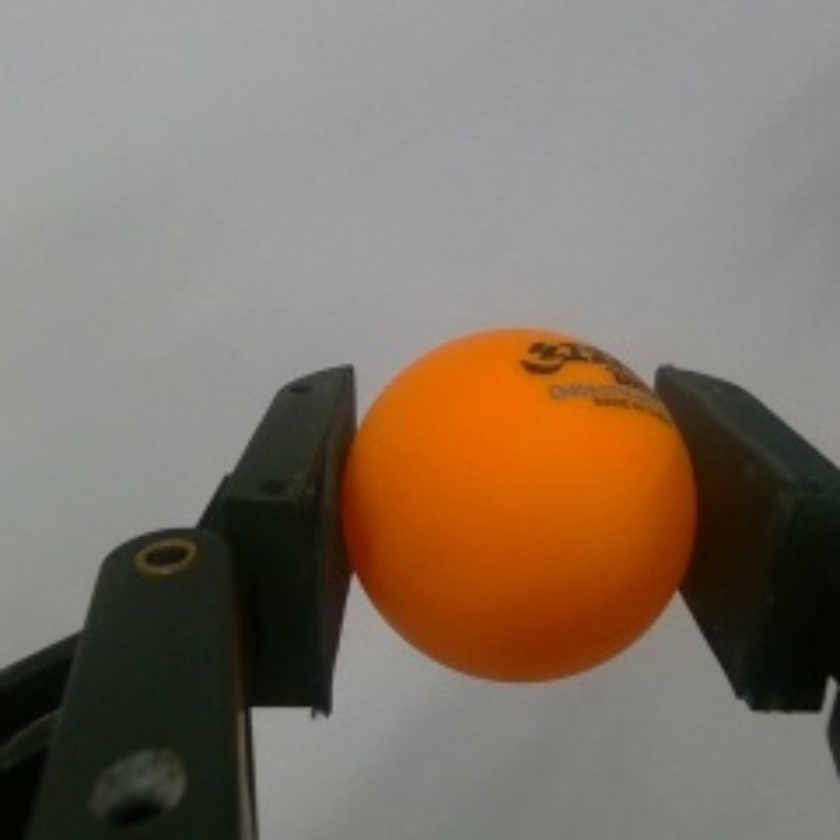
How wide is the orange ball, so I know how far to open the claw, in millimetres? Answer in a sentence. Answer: The width of the orange ball is 40 mm.
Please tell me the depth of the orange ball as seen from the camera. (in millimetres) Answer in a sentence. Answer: Along the camera's viewing axis, the orange ball is 81 mm out.
